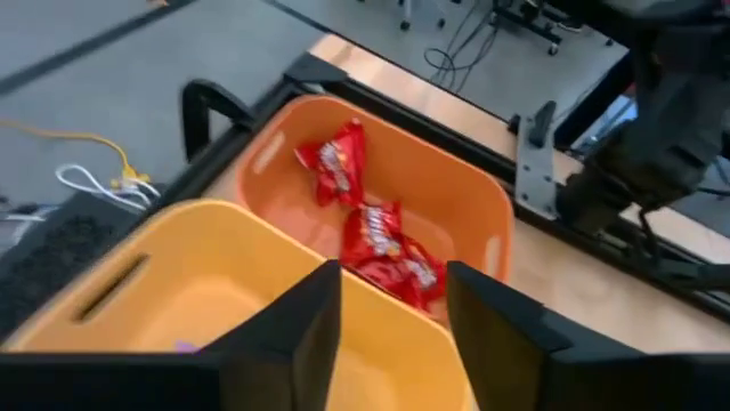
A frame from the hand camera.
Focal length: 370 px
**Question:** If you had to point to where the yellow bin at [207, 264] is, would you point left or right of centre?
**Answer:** Left.

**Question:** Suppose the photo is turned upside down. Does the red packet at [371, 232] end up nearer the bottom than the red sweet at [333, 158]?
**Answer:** No.

